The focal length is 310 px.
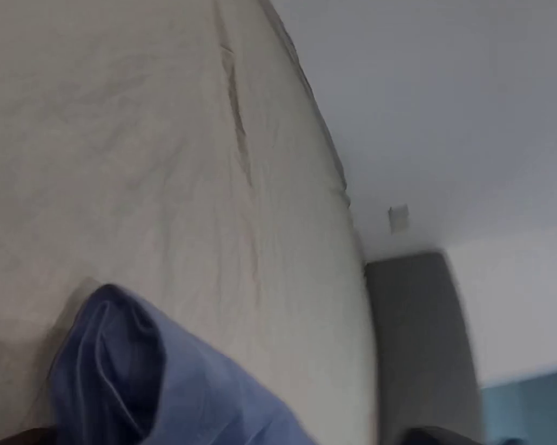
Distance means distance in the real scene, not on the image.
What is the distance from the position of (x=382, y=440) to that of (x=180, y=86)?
1347mm

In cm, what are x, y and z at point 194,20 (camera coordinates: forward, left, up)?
(24.8, 7.0, 19.5)

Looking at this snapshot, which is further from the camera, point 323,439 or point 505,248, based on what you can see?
point 505,248

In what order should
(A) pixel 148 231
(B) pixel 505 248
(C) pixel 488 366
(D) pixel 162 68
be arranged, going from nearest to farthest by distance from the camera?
(A) pixel 148 231
(D) pixel 162 68
(C) pixel 488 366
(B) pixel 505 248

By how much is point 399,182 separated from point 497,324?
33.86 inches

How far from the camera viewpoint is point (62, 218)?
0.276 feet

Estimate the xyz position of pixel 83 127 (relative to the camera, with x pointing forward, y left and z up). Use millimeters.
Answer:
(102, 74, 41)

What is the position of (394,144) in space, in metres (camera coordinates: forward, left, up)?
(1.370, -0.539, 0.378)

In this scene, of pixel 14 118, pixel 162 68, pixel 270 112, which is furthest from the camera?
pixel 270 112

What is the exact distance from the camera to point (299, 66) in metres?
1.096

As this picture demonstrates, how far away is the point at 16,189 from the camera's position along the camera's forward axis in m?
0.070

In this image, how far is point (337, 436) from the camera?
35.5cm

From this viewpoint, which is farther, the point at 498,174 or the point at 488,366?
the point at 498,174

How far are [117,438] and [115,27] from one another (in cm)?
19.4

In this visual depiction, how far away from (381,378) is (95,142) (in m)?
1.432

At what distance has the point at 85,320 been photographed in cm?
7.4

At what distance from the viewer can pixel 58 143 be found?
0.089 meters

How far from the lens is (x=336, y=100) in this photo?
1.271 m

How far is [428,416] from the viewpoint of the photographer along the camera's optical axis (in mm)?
1007

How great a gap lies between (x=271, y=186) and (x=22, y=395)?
27.3 centimetres

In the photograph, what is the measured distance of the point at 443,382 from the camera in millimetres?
1095

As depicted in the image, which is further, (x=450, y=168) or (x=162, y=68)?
(x=450, y=168)

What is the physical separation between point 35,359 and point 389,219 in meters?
1.712
